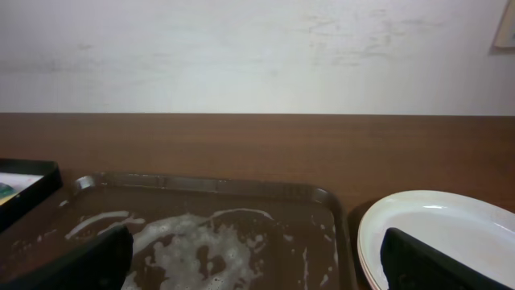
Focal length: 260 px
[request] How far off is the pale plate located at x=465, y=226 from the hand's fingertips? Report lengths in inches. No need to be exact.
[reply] It measures 12 inches.
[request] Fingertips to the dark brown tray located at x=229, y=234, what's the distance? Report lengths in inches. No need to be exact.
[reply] 9 inches from the fingertips.
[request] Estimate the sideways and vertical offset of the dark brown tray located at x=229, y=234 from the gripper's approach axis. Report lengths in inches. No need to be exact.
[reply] Move the gripper 1 inch left and 6 inches down.
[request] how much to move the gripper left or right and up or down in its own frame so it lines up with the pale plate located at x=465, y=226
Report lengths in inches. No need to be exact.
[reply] The in-plane displacement from the gripper axis to the pale plate located at x=465, y=226 amounts to 9 inches right and 5 inches down.
